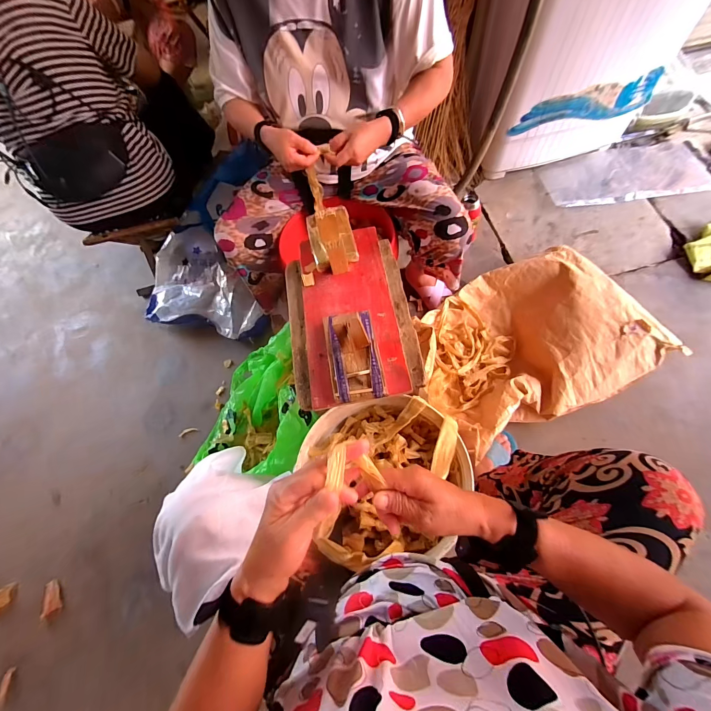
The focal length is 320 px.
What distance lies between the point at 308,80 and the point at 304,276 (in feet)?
1.355

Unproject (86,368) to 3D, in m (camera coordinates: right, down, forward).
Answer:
(-0.959, 0.045, 1.135)

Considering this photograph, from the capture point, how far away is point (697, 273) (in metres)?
0.971

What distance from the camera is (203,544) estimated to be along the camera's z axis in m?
0.449

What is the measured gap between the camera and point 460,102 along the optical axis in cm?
103.3

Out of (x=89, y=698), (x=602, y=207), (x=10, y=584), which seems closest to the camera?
(x=89, y=698)

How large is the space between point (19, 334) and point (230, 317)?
2.896ft

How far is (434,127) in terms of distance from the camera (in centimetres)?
106.2

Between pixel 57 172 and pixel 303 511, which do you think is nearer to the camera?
pixel 303 511

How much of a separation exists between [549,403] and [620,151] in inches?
40.80

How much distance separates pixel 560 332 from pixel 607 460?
19.30 inches

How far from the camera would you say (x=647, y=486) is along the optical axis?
419mm

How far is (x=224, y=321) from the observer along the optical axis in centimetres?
107.6

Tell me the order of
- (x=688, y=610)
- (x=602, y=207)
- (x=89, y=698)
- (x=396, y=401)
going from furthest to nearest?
(x=602, y=207)
(x=89, y=698)
(x=396, y=401)
(x=688, y=610)

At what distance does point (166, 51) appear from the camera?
137.9 centimetres

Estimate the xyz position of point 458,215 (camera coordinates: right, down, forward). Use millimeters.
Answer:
(226, -306, 698)

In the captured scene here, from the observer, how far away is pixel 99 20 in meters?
0.822

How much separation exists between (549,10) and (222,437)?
52.82 inches

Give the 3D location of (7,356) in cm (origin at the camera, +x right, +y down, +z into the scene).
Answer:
(-129.8, 0.3, 118.9)

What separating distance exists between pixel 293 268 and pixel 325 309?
0.143m

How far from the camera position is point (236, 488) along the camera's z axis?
526 millimetres

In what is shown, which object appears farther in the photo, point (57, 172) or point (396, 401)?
point (57, 172)

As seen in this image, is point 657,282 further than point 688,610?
Yes
